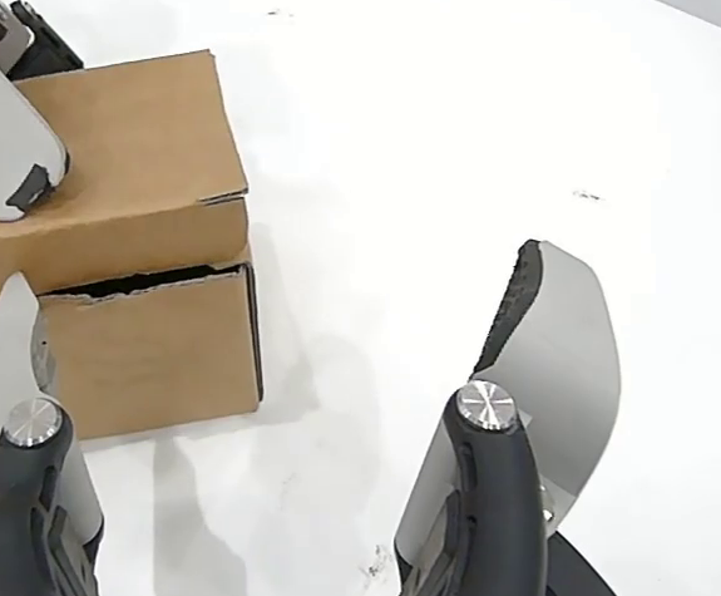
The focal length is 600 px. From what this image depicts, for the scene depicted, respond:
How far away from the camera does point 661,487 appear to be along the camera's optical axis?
0.201 m

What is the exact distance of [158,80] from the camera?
0.495 feet

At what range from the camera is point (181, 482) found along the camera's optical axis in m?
0.186

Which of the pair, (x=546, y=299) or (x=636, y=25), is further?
(x=636, y=25)

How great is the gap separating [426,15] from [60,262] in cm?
25.2

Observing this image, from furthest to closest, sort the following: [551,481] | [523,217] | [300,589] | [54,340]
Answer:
[523,217]
[300,589]
[54,340]
[551,481]

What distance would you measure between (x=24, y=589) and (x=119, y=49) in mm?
282

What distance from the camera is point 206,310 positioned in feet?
0.464

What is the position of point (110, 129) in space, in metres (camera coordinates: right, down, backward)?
(-0.061, -0.040, -0.135)

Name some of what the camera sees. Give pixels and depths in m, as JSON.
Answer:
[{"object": "carton", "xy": [134, 354], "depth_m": 0.150}]

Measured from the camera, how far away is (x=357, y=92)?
276 mm

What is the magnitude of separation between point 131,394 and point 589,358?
12.9 centimetres

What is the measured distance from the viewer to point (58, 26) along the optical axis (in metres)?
0.286

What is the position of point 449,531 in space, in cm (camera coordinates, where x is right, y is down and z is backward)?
(1.0, 2.9, -7.8)

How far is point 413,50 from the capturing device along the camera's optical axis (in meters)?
0.293

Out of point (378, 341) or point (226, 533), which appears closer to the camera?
point (226, 533)

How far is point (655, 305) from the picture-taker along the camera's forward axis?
0.233m
